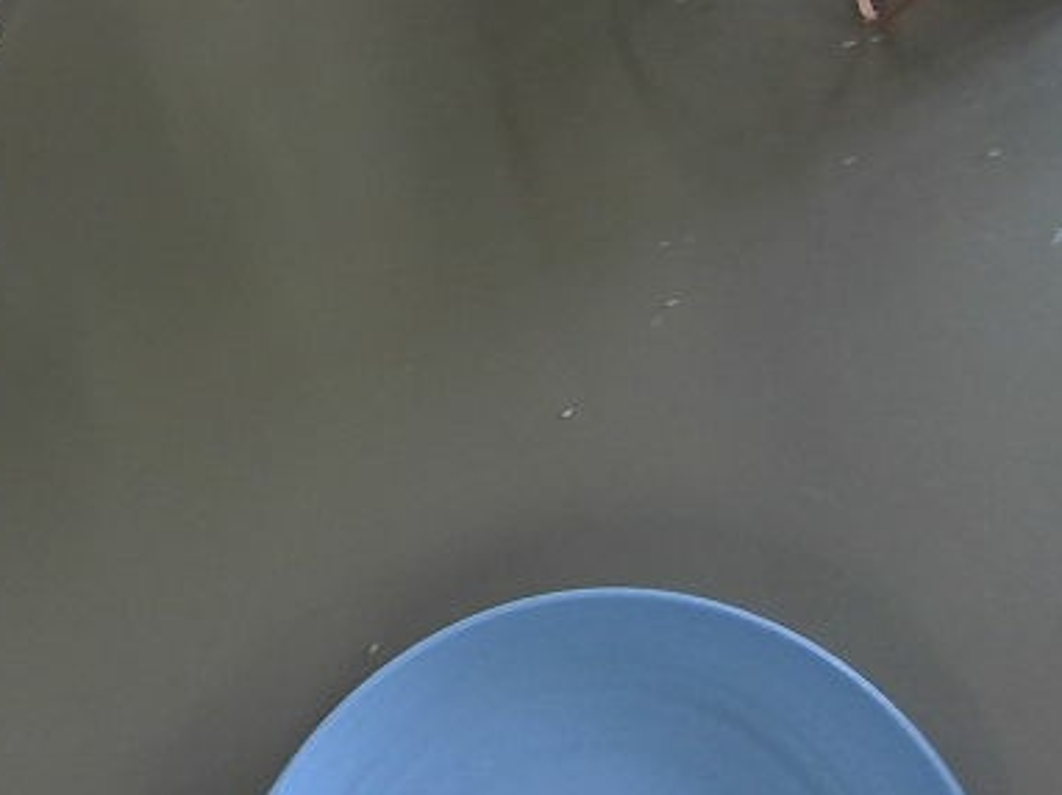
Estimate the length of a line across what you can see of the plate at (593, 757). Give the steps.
True size: about 18.3 cm
Edges: (293, 760), (938, 760)
Size in pixels = 938 - 293 = 645 px
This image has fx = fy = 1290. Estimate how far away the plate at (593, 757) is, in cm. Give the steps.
Distance from the camera = focal length * true size / size in pixels = 1290 * 18.3 / 645 = 36.6 cm
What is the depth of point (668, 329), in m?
0.414
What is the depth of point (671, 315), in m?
0.415
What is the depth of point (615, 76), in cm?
43.1
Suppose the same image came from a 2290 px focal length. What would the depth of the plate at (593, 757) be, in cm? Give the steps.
Distance from the camera = focal length * true size / size in pixels = 2290 * 18.3 / 645 = 65.0 cm
